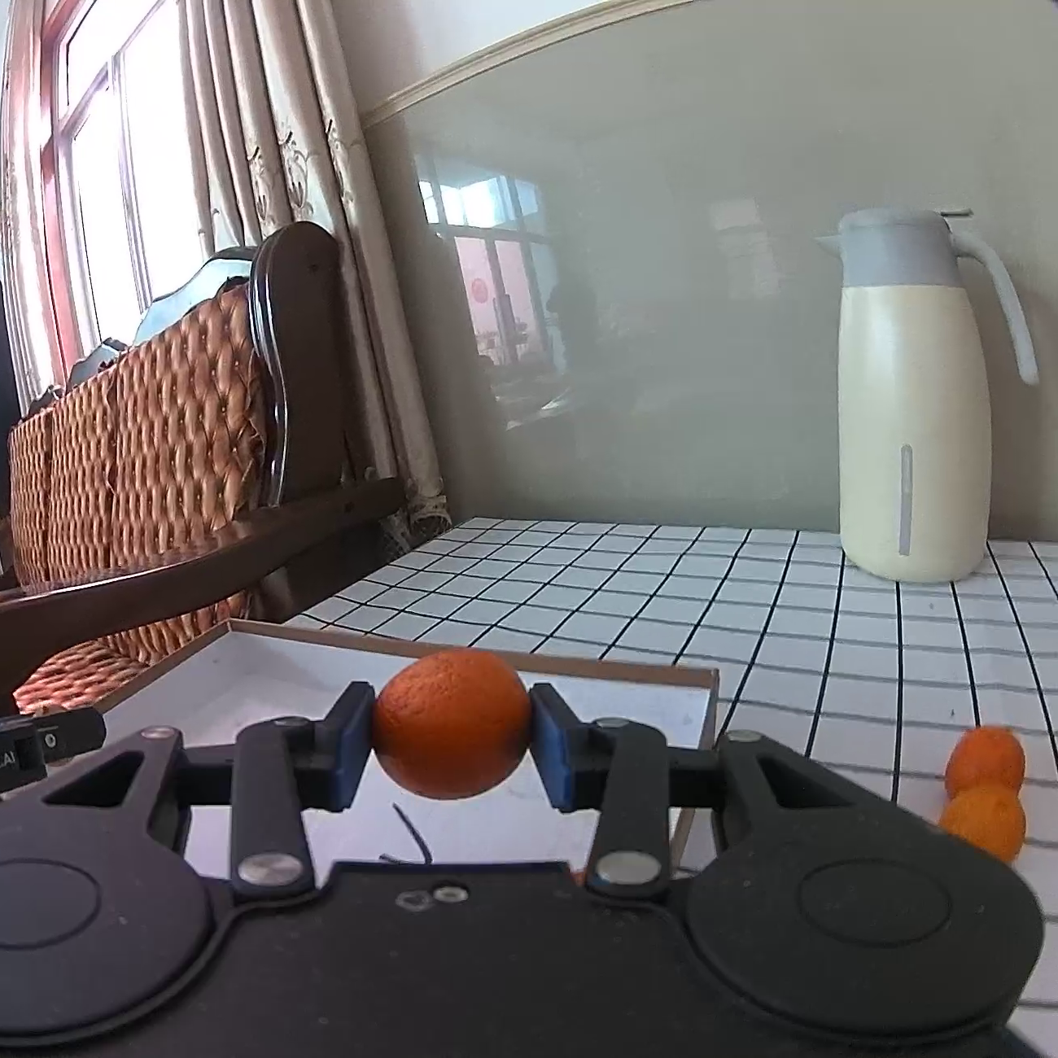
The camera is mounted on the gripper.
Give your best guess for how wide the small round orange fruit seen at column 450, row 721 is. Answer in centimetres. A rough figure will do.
3 centimeters
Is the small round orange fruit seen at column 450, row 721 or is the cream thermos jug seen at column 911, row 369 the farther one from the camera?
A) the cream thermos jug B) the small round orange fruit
A
